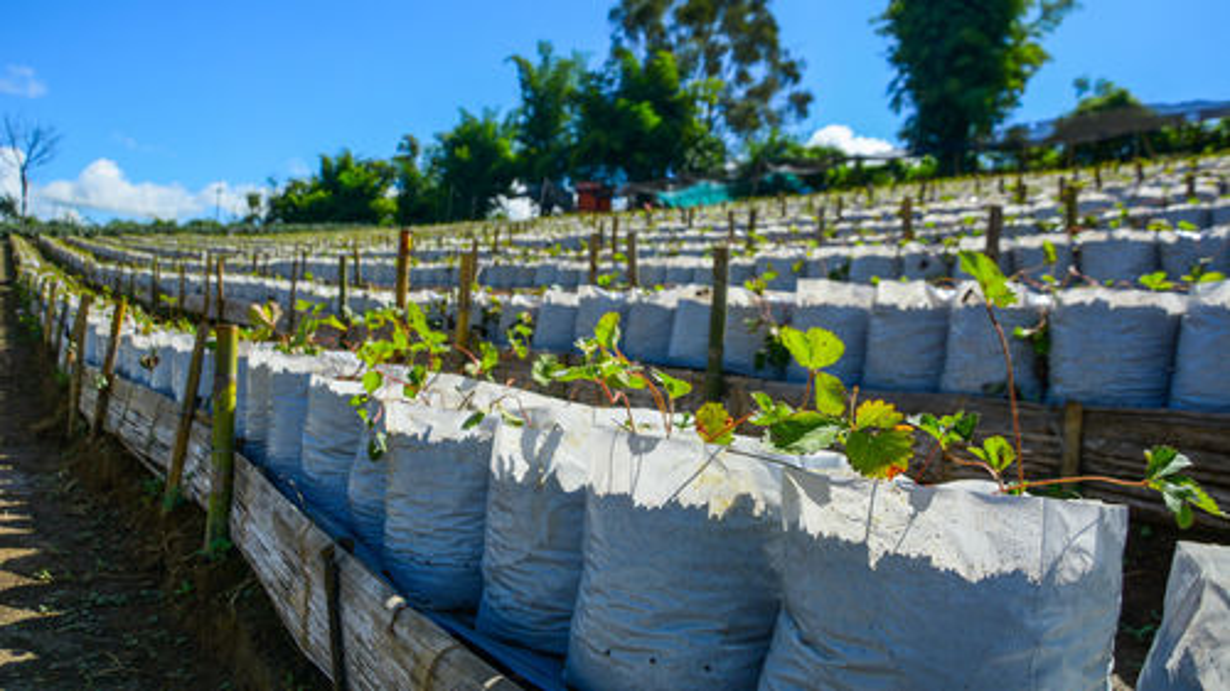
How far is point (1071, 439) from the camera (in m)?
2.93
